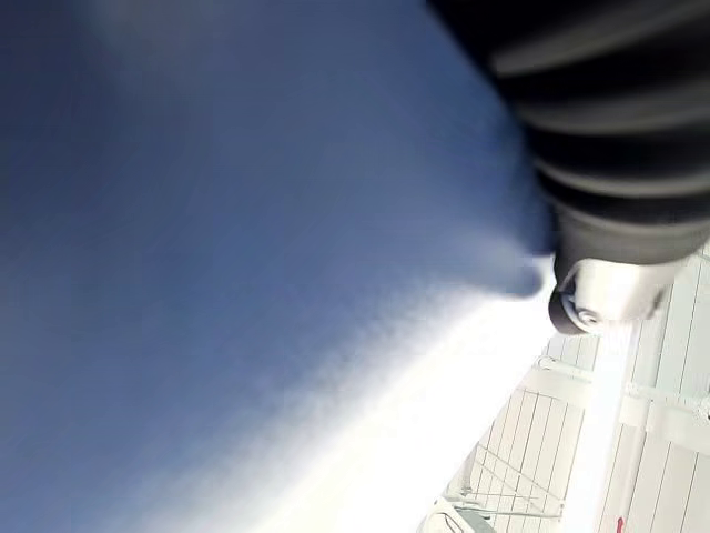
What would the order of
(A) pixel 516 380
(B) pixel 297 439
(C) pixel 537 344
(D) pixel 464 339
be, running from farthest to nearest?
1. (A) pixel 516 380
2. (C) pixel 537 344
3. (D) pixel 464 339
4. (B) pixel 297 439

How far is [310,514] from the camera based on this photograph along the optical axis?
6.5 cm

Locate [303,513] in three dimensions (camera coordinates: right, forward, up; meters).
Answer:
(-0.012, 0.064, -0.045)

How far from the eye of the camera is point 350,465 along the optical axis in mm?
71

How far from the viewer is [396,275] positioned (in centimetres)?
6.4

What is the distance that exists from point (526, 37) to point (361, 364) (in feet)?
0.19

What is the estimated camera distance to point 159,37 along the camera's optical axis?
0.114 ft

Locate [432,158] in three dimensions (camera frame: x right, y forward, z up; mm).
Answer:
(11, 58, 20)

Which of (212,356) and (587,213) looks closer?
(212,356)

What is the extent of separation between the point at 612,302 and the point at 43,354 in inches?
5.08

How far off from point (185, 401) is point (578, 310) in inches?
3.83

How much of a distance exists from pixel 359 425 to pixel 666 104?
2.77 inches

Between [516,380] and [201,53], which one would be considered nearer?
[201,53]

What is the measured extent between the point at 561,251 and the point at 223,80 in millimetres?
91

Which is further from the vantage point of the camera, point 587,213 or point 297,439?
point 587,213

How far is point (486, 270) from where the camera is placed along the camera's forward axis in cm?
8.0

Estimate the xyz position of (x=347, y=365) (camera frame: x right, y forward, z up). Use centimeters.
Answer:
(-0.3, 6.3, -1.7)

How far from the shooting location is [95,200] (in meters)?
0.04

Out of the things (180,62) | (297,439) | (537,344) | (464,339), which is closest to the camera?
(180,62)

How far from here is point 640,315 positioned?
89 mm

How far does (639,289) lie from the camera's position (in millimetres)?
80

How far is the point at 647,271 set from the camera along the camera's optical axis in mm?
76
